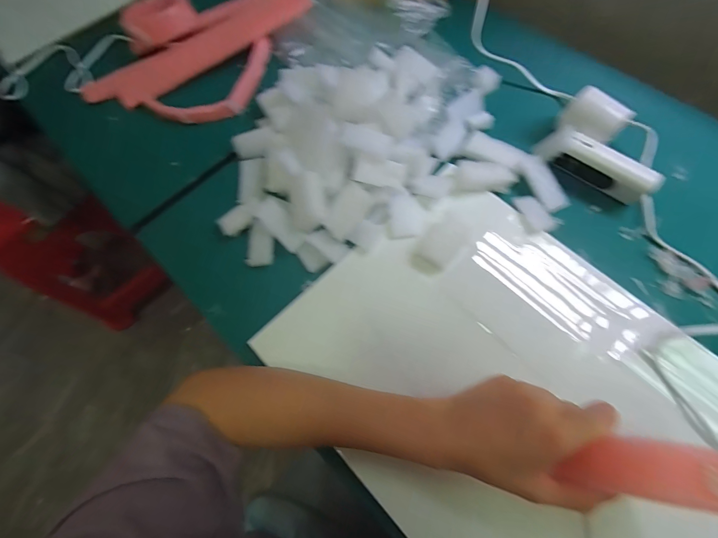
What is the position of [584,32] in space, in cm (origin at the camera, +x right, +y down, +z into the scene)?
(39.1, -40.9, 55.1)

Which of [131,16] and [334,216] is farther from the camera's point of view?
[131,16]

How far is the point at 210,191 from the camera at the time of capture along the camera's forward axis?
1.252ft

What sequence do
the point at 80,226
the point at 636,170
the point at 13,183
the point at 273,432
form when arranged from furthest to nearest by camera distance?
the point at 80,226
the point at 13,183
the point at 636,170
the point at 273,432

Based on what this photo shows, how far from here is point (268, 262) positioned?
1.117 ft

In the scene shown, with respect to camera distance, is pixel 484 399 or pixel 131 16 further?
pixel 131 16

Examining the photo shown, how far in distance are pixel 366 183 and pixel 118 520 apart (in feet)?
1.033

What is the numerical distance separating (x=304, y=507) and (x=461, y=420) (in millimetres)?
272

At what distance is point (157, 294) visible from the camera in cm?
111.2

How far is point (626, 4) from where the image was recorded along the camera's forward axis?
50.1 centimetres

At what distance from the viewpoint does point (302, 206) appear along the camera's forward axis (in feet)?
1.097

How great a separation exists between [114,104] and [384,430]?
1.799ft

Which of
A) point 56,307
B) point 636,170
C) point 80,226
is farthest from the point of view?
point 56,307

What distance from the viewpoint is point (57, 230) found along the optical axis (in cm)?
75.3

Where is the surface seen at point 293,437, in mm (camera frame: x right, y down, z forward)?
(-50, 128, 241)

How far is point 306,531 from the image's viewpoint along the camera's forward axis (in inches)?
14.45

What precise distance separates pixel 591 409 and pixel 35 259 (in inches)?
48.85

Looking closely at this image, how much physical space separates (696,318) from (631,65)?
0.472 m

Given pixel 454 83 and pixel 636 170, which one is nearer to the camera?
pixel 636 170

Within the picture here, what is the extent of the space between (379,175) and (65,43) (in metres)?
0.531

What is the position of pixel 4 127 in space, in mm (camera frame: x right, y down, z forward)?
(-669, -267, 601)

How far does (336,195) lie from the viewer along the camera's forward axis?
33.3 cm

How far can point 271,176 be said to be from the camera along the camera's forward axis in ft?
1.164
